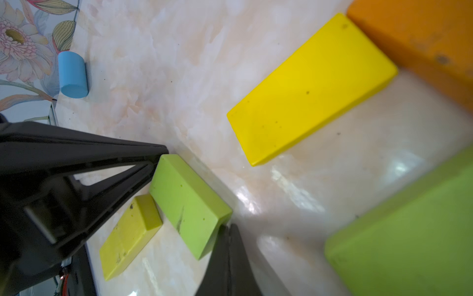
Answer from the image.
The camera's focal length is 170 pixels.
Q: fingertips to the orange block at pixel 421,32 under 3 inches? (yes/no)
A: no
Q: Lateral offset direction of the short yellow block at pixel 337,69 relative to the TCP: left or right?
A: right
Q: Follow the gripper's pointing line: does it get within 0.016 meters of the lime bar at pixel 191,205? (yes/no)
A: no
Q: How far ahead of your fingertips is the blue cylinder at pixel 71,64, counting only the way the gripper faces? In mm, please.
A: 191
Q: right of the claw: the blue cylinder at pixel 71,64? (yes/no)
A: no
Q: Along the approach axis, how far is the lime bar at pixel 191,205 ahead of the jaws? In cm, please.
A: 0.9
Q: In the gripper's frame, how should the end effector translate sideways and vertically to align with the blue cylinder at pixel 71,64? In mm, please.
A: left: 229, up: 77
